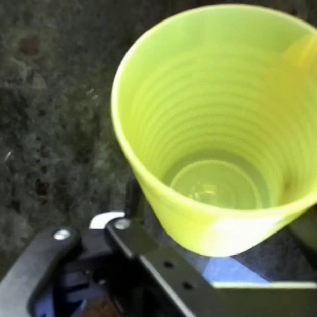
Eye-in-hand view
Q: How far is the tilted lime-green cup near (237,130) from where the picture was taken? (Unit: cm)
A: 17.2 cm.
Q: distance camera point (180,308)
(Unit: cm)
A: 7.9 cm.
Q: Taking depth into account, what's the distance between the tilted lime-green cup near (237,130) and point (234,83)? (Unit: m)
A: 0.027 m.
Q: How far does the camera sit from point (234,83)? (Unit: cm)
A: 15.1 cm.
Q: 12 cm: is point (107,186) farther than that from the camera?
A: Yes.
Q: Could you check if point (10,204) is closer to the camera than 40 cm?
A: Yes.
